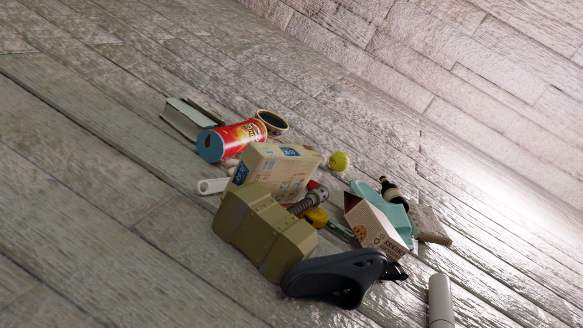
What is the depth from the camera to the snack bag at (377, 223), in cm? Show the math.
Opposite edges: (344, 190), (395, 261)
True size across the view ≈ 22.0 cm
Size in pixels = sqrt((395 - 344)^2 + (261 - 190)^2) = 87 px
Focal length ≈ 420 px
Depth = focal length * true size / size in pixels = 420 * 22.0 / 87 = 106.2 cm
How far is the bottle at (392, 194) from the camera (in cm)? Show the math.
Opposite edges: (380, 176), (407, 212)
True size across the view ≈ 14.5 cm
Size in pixels = sqrt((407 - 380)^2 + (212 - 176)^2) = 45 px
Depth = focal length * true size / size in pixels = 420 * 14.5 / 45 = 135.3 cm
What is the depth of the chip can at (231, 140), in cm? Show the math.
Opposite edges: (196, 149), (267, 130)
True size across the view ≈ 19.2 cm
Size in pixels = sqrt((267 - 196)^2 + (149 - 130)^2) = 73 px
Depth = focal length * true size / size in pixels = 420 * 19.2 / 73 = 110.5 cm
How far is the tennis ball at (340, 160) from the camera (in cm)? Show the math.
Opposite edges: (328, 161), (349, 161)
True size across the view ≈ 6.7 cm
Size in pixels = 349 - 328 = 21 px
Depth = focal length * true size / size in pixels = 420 * 6.7 / 21 = 134.0 cm
